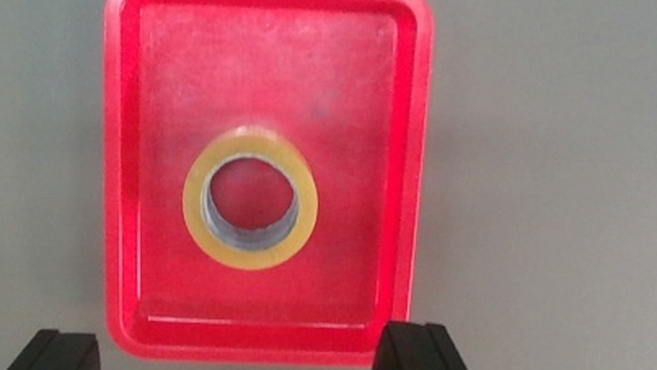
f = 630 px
> If someone assumed the red tray at (264,100) was exactly as large as the tape, would they overestimate or underestimate the size of the red tray at (264,100)?
[A] underestimate
[B] overestimate
A
> Would a sleeve tailored to the tape be too loose on the red tray at (264,100)?
[A] yes
[B] no
B
